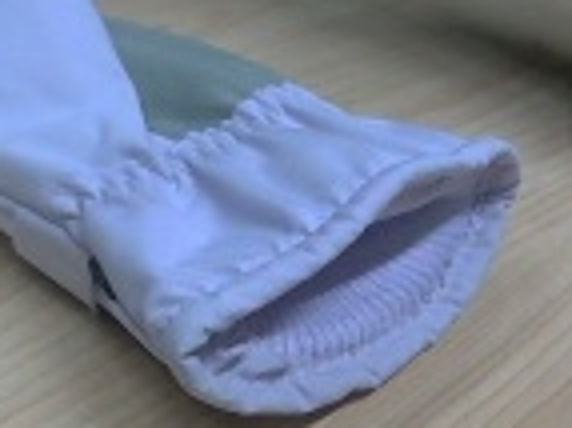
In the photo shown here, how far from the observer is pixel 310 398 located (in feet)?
0.58

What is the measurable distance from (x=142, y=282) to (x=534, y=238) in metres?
0.14

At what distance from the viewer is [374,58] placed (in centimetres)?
36.1

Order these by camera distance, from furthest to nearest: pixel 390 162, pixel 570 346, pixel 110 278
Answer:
1. pixel 570 346
2. pixel 390 162
3. pixel 110 278

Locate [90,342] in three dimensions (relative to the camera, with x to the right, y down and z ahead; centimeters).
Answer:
(-4.4, 2.9, 19.1)

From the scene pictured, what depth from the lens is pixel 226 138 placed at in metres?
0.21

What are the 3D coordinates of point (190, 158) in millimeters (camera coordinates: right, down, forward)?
(-23, -13, 202)

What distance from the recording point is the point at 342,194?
0.611 feet

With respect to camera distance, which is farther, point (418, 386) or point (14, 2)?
point (14, 2)

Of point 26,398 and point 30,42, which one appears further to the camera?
point 30,42

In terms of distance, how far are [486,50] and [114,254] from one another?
0.26 m

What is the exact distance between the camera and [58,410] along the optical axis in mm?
172

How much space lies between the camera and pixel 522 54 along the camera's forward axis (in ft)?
1.26

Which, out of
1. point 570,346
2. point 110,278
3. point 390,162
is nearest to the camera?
point 110,278

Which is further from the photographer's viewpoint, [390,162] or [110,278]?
[390,162]

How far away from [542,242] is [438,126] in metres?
0.07

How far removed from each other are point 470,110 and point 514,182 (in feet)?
0.37

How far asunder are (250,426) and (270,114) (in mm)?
81

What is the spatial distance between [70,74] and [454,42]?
0.21 meters

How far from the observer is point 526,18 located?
0.43m

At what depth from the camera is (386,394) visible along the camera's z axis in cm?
19.2

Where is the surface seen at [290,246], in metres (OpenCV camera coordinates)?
(0.000, 0.007, 0.177)

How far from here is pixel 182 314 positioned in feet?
0.52
